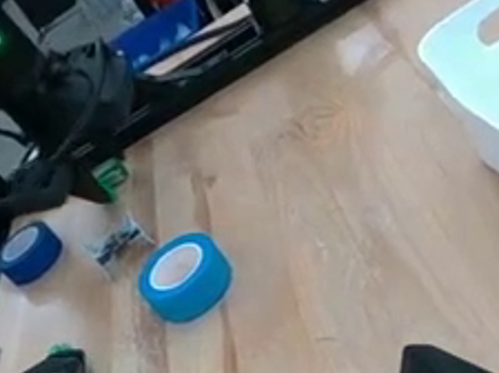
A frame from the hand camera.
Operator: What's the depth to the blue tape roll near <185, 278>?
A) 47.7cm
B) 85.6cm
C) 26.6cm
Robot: A
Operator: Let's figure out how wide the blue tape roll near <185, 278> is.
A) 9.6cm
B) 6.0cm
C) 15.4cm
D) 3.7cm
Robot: B
